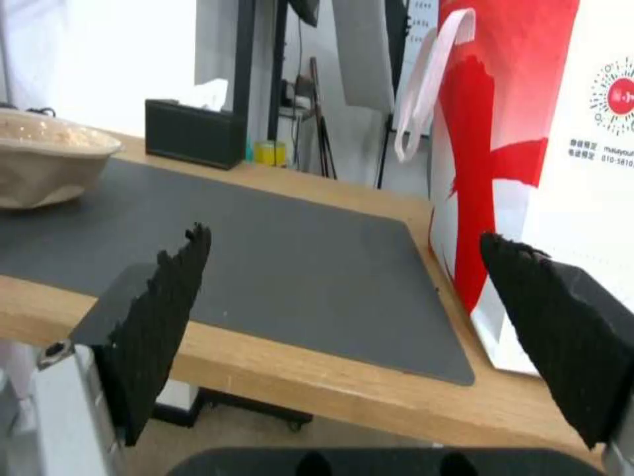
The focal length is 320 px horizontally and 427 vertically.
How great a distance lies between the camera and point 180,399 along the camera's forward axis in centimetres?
116.0

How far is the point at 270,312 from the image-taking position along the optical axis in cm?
33.6

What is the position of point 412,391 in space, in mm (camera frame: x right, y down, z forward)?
(83, 102, 279)

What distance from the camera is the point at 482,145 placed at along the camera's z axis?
0.306m

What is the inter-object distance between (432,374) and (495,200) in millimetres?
134

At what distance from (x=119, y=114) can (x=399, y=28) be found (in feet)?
4.813

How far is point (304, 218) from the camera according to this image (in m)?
0.571

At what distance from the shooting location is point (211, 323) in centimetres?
30.7

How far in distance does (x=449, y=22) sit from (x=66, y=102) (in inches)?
39.66

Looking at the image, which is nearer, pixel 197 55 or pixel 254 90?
pixel 197 55

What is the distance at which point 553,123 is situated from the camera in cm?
25.4

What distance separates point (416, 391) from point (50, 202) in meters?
0.484

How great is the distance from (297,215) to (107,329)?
1.682 feet

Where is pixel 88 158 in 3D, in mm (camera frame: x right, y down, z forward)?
(-310, -79, 428)

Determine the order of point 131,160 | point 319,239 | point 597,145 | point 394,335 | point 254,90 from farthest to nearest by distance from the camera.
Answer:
point 254,90
point 131,160
point 319,239
point 394,335
point 597,145

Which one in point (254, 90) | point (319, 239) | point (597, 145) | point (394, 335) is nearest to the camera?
point (597, 145)

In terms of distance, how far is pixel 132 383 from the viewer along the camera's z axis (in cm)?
7.8

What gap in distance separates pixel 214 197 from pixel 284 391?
0.390m

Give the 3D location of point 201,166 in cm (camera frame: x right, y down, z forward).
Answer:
(-28.0, -12.5, 76.8)

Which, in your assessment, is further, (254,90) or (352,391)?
(254,90)

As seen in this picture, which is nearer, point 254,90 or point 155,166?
point 155,166

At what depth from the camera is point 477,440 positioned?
26.1 centimetres

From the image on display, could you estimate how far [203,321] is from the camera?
0.309 m
